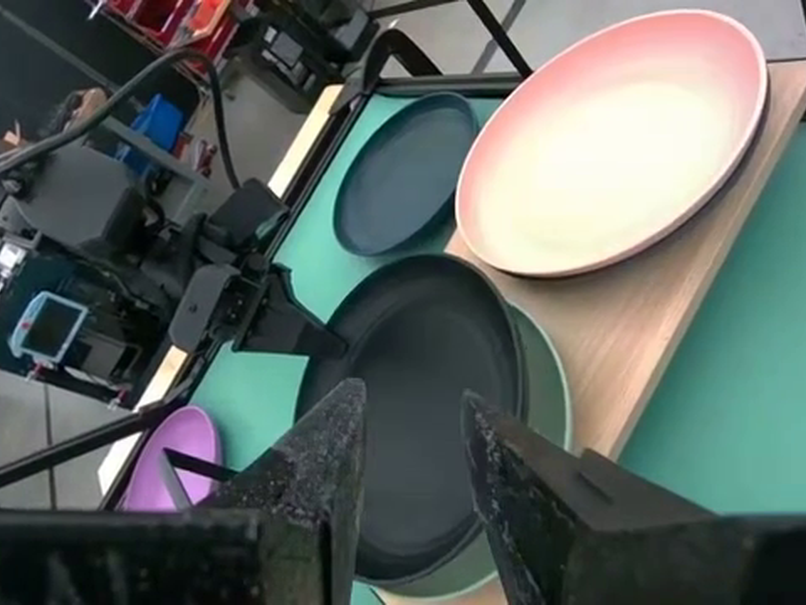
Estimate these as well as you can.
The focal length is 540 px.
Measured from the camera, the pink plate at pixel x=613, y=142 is three hundred eighty millimetres away.
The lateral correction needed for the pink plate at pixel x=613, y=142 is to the right.
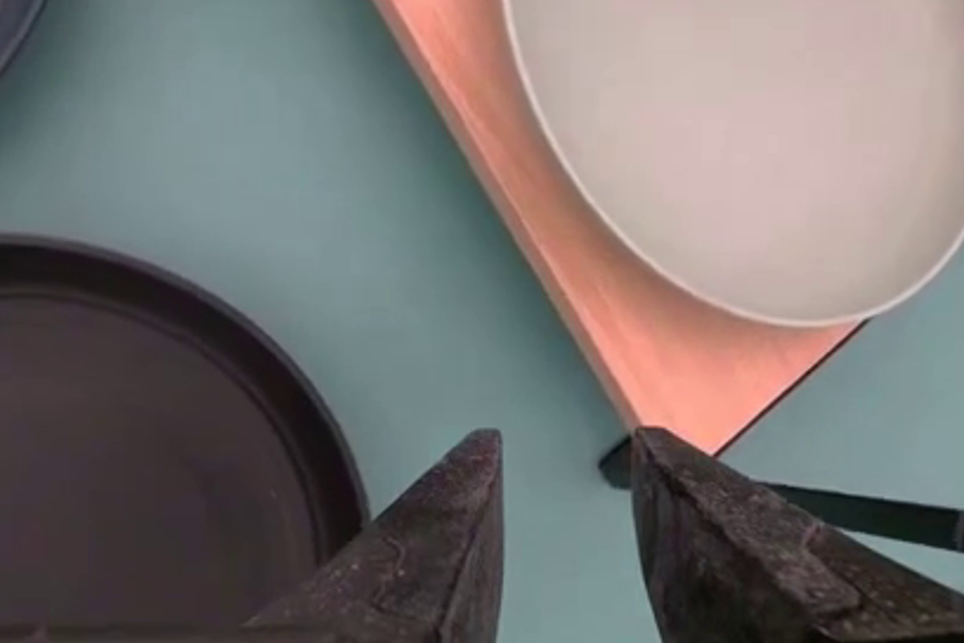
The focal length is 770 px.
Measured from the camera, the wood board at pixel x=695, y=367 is two hundred fifty-eight millimetres away.
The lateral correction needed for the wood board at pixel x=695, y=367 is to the right.
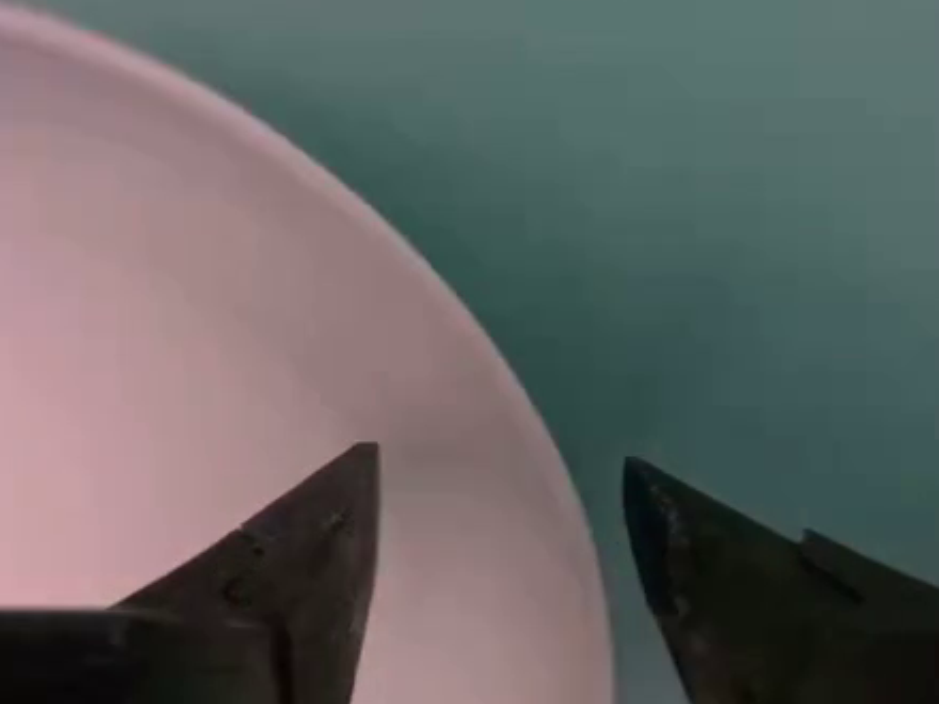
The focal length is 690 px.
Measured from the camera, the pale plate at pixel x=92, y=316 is one hundred twenty-nine millimetres away.
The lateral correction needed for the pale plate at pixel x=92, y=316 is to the left.
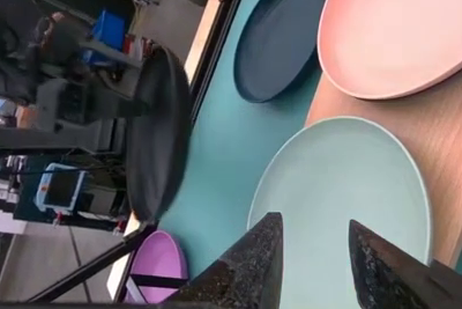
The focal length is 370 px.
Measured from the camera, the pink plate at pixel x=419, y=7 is three hundred thirty-six millimetres away.
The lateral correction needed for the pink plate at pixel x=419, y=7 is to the right.
